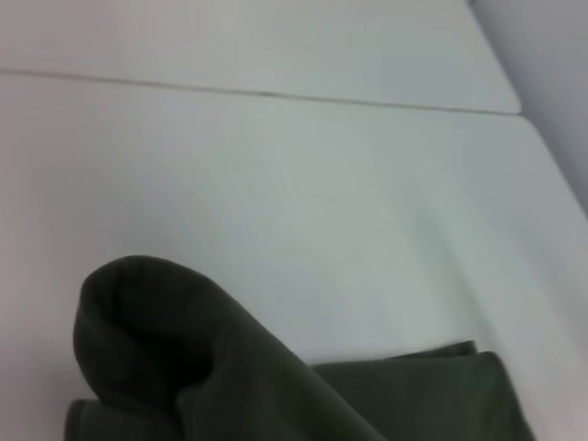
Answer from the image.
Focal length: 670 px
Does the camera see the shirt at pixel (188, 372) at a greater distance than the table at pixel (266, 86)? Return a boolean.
False

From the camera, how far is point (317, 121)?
58.2 centimeters.

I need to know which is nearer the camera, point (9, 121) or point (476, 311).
Point (9, 121).

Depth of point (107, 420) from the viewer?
31.2 centimeters.

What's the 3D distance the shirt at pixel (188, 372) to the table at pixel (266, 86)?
29.2 centimeters.

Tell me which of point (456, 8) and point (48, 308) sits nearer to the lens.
Point (48, 308).

